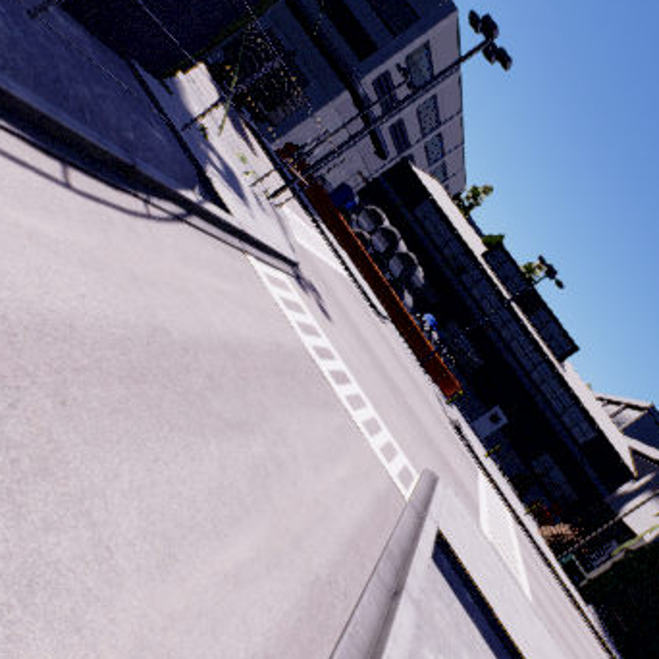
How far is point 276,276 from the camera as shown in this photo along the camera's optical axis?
1579cm

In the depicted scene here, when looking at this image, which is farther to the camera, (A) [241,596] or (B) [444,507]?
(B) [444,507]

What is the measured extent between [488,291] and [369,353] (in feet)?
89.0

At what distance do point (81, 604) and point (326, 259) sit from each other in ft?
85.8

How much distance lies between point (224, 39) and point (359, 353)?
10.5m

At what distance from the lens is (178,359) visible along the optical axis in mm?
7386

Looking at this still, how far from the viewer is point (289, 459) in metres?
8.51

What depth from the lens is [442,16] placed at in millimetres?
38803

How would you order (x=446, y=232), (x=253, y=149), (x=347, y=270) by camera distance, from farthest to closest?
(x=446, y=232), (x=347, y=270), (x=253, y=149)

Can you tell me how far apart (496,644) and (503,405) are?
119 feet

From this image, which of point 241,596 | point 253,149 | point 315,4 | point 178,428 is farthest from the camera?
point 315,4

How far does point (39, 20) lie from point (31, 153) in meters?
4.84

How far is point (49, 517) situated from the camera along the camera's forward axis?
4150 mm

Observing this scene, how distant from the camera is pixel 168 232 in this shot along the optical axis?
33.3 ft

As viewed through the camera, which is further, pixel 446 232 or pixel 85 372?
pixel 446 232

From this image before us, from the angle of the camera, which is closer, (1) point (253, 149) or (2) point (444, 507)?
(2) point (444, 507)

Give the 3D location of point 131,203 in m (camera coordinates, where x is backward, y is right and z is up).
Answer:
(-9.45, -2.88, 1.88)

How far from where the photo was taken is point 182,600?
15.6 ft

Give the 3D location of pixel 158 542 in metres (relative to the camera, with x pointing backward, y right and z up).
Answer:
(-4.94, -1.28, -1.63)

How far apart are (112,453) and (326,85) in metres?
39.3

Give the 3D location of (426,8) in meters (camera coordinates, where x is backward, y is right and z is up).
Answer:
(-39.29, 6.47, 21.01)

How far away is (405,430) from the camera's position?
730 inches

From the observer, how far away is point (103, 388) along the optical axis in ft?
18.5
